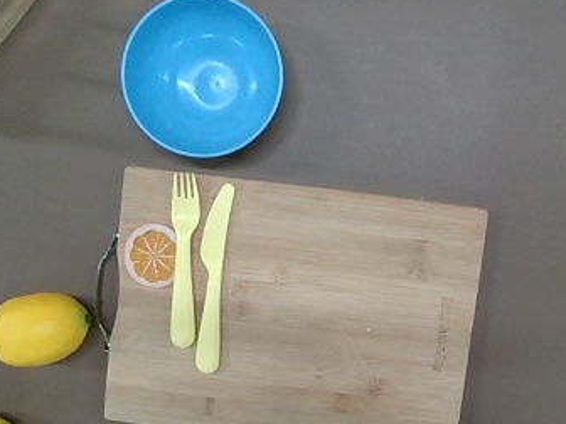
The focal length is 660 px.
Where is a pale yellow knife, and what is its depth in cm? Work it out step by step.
Location: (208, 357)
Edge pixels: (203, 372), (219, 191)
Size in pixels = sqrt((219 - 203)**2 + (372 - 191)**2) = 182 px
Actual size ~ 16.6 cm
Depth = focal length * actual size / size in pixels = 660 * 16.6 / 182 = 60.2 cm
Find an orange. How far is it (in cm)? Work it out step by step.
Location: (150, 244)
Edge pixels: (149, 224), (149, 286)
Size in pixels = 286 - 224 = 62 px
Actual size ~ 5.7 cm
Depth = focal length * actual size / size in pixels = 660 * 5.7 / 62 = 60.7 cm
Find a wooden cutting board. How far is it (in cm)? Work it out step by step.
Location: (349, 286)
Edge pixels: (118, 291), (470, 336)
Size in pixels = sqrt((470 - 118)**2 + (336 - 291)**2) = 355 px
Actual size ~ 32.4 cm
Depth = focal length * actual size / size in pixels = 660 * 32.4 / 355 = 60.2 cm
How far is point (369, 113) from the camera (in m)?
0.590
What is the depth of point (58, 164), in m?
0.599
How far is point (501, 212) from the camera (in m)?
0.597
